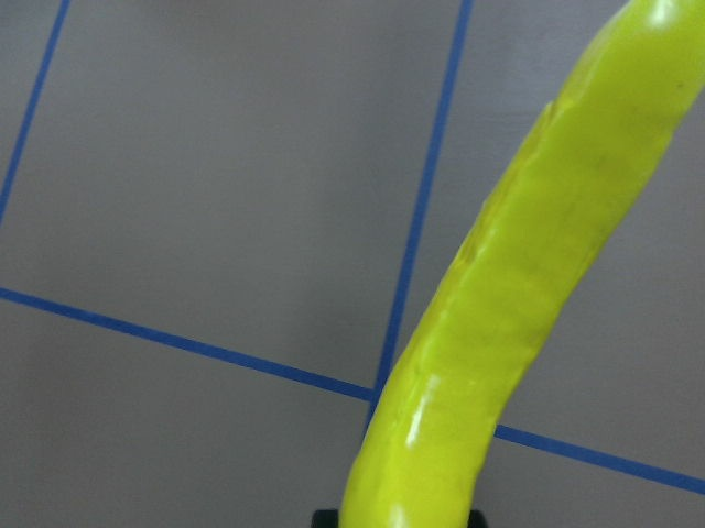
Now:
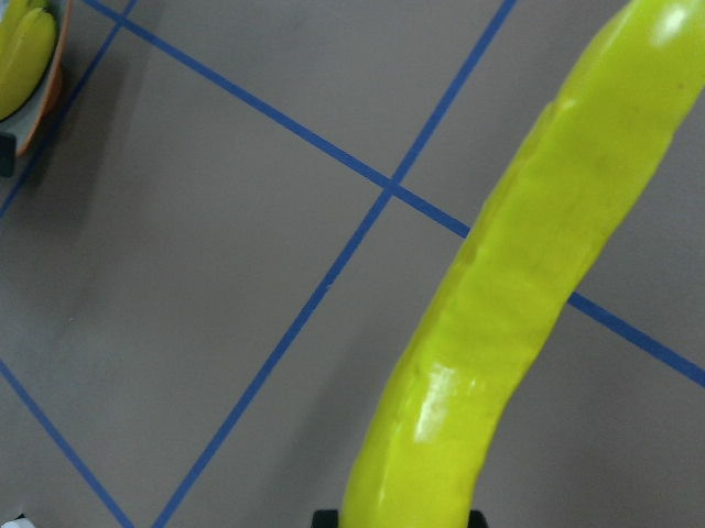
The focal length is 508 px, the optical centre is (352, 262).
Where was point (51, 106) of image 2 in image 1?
out of view
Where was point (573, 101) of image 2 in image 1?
moved
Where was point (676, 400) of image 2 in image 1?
[219, 379]
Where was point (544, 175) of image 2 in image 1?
moved
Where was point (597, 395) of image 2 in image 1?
[168, 398]
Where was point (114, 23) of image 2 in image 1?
out of view
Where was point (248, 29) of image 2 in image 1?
out of view
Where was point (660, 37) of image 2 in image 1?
moved
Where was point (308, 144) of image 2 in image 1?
out of view
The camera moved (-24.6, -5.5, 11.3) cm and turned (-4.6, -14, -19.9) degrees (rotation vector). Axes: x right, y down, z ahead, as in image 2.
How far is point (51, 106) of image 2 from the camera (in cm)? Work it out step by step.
Same point in image 1: out of view, so can't triangulate
Depth by eye ≈ 59.6 cm
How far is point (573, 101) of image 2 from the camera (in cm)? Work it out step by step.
Same point in image 1: it moved, so can't triangulate
Depth by eye ≈ 14.1 cm
